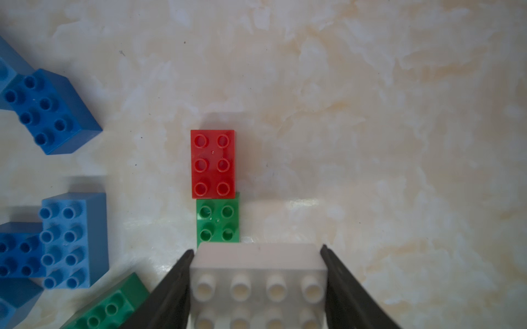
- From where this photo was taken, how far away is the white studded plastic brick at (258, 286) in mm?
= 76
